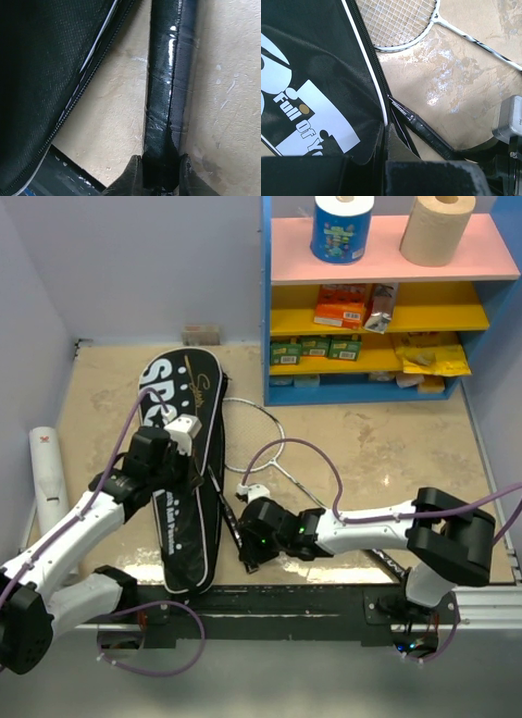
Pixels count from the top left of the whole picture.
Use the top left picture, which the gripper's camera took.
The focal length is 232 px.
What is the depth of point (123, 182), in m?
0.097
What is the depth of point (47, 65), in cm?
14.1
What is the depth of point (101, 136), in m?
0.173
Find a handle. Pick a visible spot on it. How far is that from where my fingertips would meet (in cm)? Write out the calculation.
Where the fingertips would meet: at (162, 161), depth ≈ 14.9 cm
Handle: at (169, 76), depth ≈ 11.4 cm
Ahead = object depth - fingertip depth = 11.4 - 14.9 = -3.5 cm
Right of the fingertips ≈ 0.4 cm
Down from the fingertips ≈ -4.6 cm
Distance = √(ahead² + right² + down²) = √((-3.5)² + 0.4² + (-4.6)²) = 5.8 cm
